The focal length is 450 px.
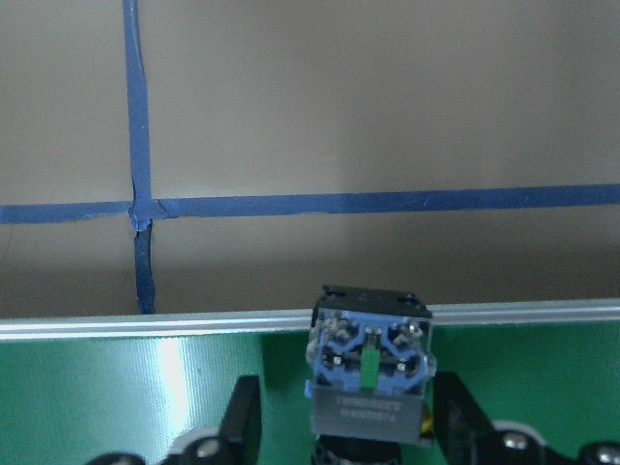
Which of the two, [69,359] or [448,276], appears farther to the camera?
[448,276]

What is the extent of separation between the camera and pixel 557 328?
157mm

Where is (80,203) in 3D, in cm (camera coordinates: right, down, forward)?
(-12.0, -1.5, 23.6)

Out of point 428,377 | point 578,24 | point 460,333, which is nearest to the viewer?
point 428,377

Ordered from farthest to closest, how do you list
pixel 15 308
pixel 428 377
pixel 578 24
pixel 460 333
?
pixel 15 308 > pixel 578 24 > pixel 460 333 > pixel 428 377

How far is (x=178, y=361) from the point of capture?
0.17 meters

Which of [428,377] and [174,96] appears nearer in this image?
[428,377]

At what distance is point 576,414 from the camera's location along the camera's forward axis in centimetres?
16.0

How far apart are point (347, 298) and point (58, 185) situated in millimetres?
178

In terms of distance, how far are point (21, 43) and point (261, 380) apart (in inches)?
8.27

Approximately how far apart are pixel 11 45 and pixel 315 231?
18.3cm

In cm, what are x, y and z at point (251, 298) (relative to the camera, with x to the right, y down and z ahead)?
(-3.1, 3.4, 23.5)

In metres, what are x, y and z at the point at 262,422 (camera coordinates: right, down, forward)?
(-0.017, 0.070, 0.166)

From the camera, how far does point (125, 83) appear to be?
0.753ft

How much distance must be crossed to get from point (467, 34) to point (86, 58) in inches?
7.49

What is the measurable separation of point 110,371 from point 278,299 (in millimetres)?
89

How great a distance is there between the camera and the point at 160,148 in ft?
0.76

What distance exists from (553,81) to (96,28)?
22.8cm

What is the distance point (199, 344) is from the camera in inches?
6.52

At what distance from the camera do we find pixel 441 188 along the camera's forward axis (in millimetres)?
225

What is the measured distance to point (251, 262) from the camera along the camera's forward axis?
23.3cm

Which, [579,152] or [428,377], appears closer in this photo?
[428,377]

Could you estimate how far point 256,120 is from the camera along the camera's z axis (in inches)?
8.95
